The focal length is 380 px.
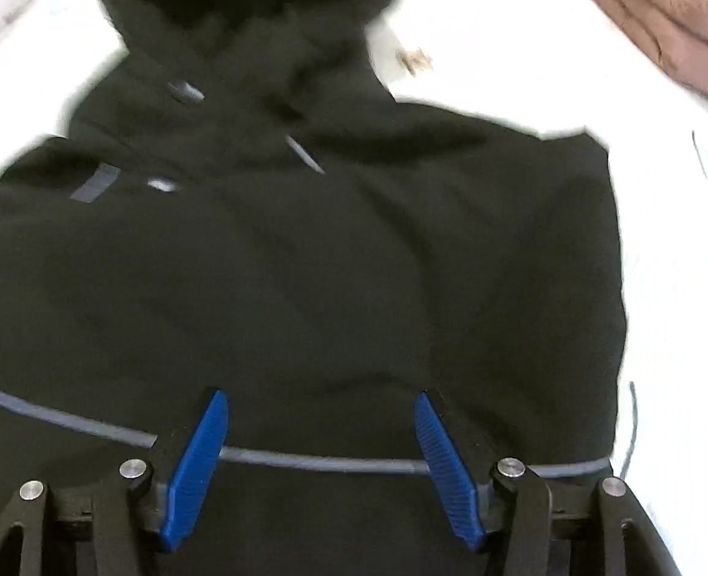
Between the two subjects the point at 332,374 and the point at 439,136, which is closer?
the point at 332,374

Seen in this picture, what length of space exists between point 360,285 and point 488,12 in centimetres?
37.4

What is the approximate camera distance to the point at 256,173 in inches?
7.22

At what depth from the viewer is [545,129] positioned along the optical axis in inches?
9.57

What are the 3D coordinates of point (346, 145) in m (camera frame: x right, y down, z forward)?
(-0.003, -0.078, 0.193)

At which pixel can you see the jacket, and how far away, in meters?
(299, 259), 0.171 meters

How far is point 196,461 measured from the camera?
0.253 ft

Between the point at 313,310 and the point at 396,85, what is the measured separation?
0.190 meters

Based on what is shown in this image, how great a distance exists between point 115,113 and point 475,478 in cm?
27.6

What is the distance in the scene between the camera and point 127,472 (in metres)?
0.063

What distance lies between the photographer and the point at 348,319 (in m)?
0.162

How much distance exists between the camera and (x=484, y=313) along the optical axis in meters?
0.158

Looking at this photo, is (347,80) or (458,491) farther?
(347,80)

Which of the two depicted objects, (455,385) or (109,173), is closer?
(455,385)

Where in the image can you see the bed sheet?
(688, 290)

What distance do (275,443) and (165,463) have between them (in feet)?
0.242

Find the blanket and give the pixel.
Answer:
(701, 22)

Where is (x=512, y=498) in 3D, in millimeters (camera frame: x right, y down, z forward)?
(34, 43, 64)

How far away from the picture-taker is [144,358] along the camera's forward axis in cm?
14.8

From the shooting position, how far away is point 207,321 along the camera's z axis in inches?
6.21
